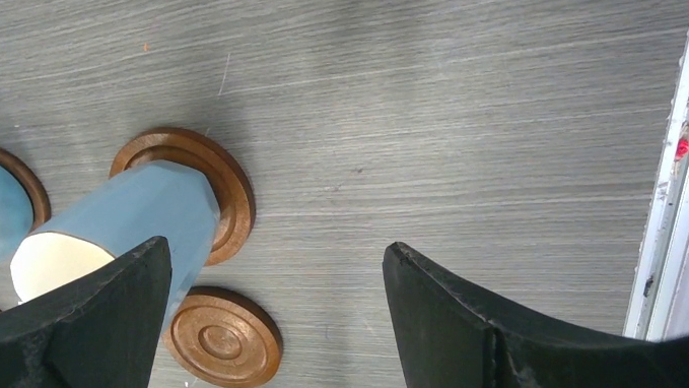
depth from camera for the brown coaster @ (171, 144)
(A) 0.293 meters
(B) 0.468 meters
A

Fingertips to the light blue cup @ (154, 202), what's the distance?
(A) 0.114 meters
(B) 0.185 meters
A

If the gripper were to line up with the brown coaster @ (171, 144), would it shift left or right?
(A) left
(B) right
A

